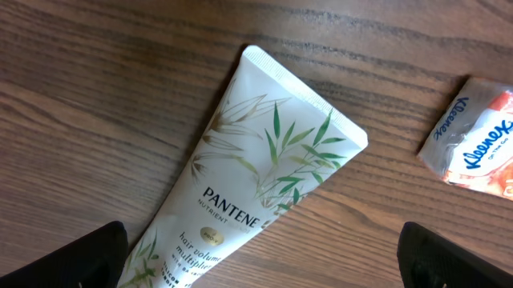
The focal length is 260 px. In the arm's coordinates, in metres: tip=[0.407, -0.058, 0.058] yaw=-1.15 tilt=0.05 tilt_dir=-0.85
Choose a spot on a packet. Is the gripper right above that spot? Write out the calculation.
Packet: pixel (466, 153)
Going straight down, the gripper lands at: (252, 185)
Offset right in the picture ≈ 0.106 m
Offset up in the picture ≈ 0.013 m
Picture right, in the arm's axes = (cos(yaw), sin(yaw)) = (cos(-1.15), sin(-1.15)) = (0.408, -0.913)
Picture up, in the arm's axes = (-sin(yaw), cos(yaw)) = (0.913, 0.408)
Move = offset right × picture right + offset up × picture up = 0.106 × (0.408, -0.913) + 0.013 × (0.913, 0.408) = (0.055, -0.091) m
Goal = tip + move = (0.407, -0.058) + (0.055, -0.091) = (0.462, -0.149) m
Distance to move = √(0.055² + (-0.091)²) = 0.106 m
Lined up (within 0.02 m)? 0.106 ≥ 0.02, so no
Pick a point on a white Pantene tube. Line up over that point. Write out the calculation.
White Pantene tube: pixel (278, 141)
Going straight down, the gripper lands at: (252, 185)
Offset right in the picture ≈ 0.013 m
Offset up in the picture ≈ 0.018 m
Picture right, in the arm's axes = (cos(yaw), sin(yaw)) = (cos(-1.15), sin(-1.15)) = (0.408, -0.913)
Picture up, in the arm's axes = (-sin(yaw), cos(yaw)) = (0.913, 0.408)
Move = offset right × picture right + offset up × picture up = 0.013 × (0.408, -0.913) + 0.018 × (0.913, 0.408) = (0.022, -0.005) m
Goal = tip + move = (0.407, -0.058) + (0.022, -0.005) = (0.429, -0.063) m
Distance to move = √(0.022² + (-0.005)²) = 0.023 m
Lined up already (within 0.02 m)? 0.023 ≥ 0.02, so no
